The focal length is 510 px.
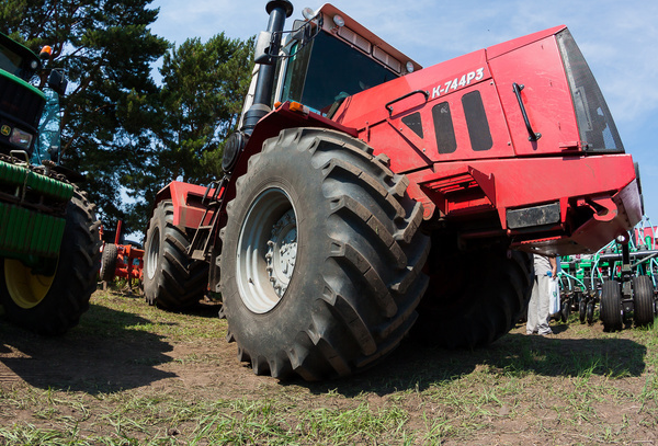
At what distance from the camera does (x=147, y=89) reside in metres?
20.7

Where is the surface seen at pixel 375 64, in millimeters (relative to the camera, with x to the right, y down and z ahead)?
(471, -1625, 5198)

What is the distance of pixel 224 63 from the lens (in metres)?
23.1

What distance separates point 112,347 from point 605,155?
12.5ft

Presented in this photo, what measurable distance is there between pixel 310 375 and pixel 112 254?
6807mm

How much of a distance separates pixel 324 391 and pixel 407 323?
2.16 ft

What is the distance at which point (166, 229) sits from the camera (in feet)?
22.3

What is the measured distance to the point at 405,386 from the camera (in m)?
3.20

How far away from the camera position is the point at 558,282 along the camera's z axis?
931 cm

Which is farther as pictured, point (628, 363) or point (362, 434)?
point (628, 363)

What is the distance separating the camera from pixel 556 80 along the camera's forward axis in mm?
3342

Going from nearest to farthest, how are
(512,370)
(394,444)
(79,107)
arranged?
(394,444)
(512,370)
(79,107)

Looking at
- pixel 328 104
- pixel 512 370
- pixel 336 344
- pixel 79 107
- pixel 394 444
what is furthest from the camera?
pixel 79 107

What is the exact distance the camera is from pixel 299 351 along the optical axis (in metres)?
3.07

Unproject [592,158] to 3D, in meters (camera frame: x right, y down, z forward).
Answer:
(1.54, -0.38, 3.05)

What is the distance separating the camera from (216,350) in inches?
172

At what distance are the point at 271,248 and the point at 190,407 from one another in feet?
4.96

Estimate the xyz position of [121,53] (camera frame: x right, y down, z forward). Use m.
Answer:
(-7.91, -6.46, 18.88)

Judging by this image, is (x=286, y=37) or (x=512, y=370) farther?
(x=286, y=37)

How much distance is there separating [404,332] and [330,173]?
3.45 ft

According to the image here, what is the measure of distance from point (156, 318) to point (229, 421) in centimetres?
404

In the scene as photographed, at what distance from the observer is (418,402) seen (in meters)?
2.87
